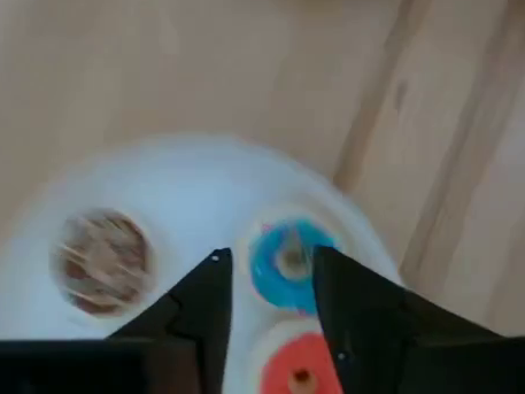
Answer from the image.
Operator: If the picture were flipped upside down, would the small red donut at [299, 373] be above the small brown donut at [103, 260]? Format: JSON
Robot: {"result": "yes"}
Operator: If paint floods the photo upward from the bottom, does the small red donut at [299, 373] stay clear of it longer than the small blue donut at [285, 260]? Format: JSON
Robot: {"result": "no"}
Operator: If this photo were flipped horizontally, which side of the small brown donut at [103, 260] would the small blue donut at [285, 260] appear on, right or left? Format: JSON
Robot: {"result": "left"}
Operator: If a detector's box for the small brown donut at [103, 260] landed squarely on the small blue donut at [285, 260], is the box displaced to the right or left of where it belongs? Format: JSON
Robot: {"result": "right"}
